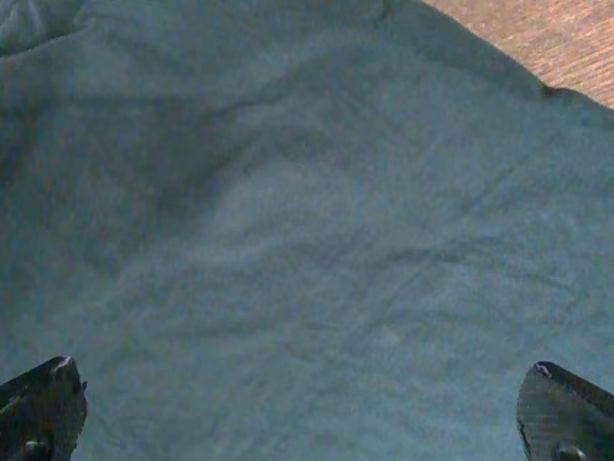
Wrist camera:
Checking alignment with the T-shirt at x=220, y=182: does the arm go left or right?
Left.
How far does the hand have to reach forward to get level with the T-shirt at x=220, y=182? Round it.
20 cm.
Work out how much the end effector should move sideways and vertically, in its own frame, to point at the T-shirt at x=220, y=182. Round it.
Left 5 cm and down 3 cm.
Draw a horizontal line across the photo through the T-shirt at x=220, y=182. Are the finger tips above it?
No.
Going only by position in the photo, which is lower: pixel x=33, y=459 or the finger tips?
Pixel x=33, y=459.
